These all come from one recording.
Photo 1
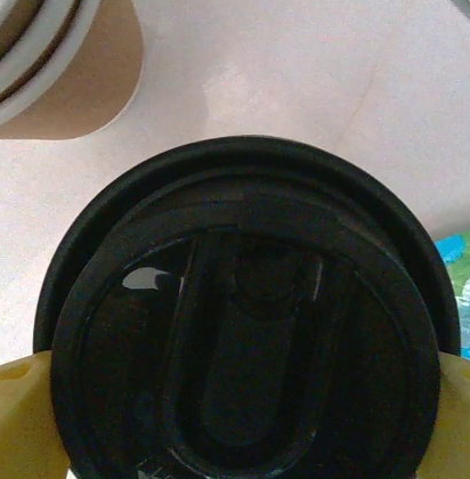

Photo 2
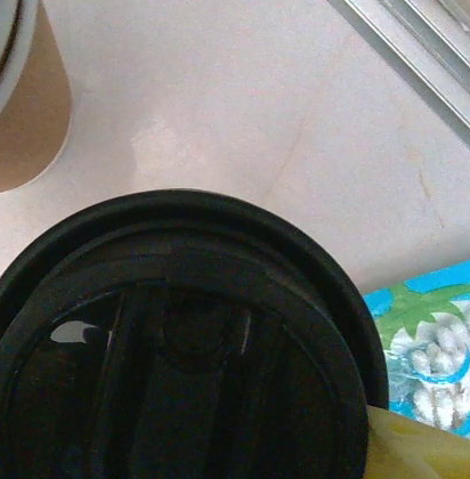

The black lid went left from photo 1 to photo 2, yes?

yes

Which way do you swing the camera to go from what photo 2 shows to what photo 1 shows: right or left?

left

